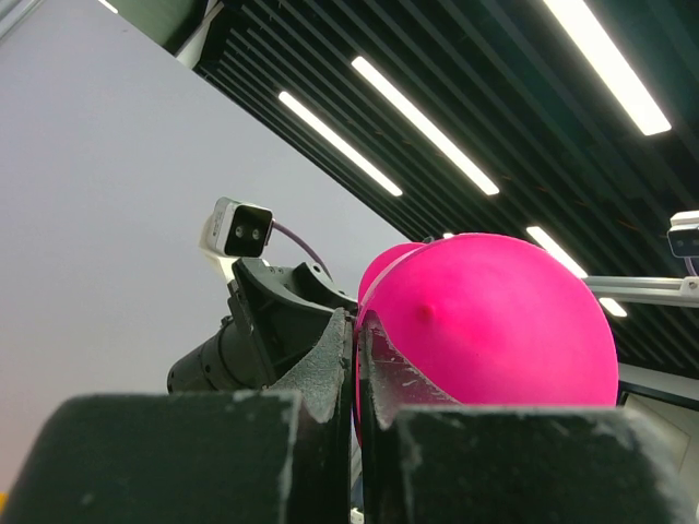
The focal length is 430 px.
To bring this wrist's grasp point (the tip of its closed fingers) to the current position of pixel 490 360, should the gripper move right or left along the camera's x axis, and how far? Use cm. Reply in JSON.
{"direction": "right", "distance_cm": 4.4}

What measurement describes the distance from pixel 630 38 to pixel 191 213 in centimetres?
169.9

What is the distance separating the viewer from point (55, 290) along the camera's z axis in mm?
736

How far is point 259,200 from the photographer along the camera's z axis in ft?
2.92

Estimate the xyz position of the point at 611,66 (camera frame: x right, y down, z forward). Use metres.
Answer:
(0.975, -0.749, 1.606)

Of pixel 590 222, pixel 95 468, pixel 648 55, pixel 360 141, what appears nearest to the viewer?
pixel 95 468

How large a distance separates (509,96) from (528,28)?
429 mm

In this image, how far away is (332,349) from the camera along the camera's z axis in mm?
104

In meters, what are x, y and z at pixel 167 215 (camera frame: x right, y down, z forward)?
(-0.358, -0.090, 0.812)

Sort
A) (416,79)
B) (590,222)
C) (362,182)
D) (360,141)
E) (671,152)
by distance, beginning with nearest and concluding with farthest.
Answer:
1. (671,152)
2. (416,79)
3. (590,222)
4. (360,141)
5. (362,182)

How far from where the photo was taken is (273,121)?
11.090 feet

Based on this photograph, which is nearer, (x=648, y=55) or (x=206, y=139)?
(x=206, y=139)

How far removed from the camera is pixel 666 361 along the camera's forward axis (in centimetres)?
365.7

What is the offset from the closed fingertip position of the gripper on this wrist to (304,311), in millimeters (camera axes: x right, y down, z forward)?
(-34, 12, 125)

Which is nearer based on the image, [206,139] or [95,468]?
[95,468]

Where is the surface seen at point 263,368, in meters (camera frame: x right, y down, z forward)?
(-0.059, 0.068, 0.274)

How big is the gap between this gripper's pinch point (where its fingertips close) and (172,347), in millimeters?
770

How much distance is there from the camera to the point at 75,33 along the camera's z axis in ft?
2.45

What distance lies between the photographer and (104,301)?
767mm

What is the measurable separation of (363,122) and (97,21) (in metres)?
2.37

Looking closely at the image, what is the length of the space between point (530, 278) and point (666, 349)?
13.777 ft

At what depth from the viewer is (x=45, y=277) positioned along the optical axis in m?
0.73

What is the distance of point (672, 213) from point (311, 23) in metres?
2.20

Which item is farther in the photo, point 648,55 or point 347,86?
point 347,86

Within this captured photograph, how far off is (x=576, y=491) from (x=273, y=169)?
0.92 metres

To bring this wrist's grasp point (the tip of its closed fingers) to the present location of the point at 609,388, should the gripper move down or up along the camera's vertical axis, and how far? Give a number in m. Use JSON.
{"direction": "down", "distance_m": 0.021}

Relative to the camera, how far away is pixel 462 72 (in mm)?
2193
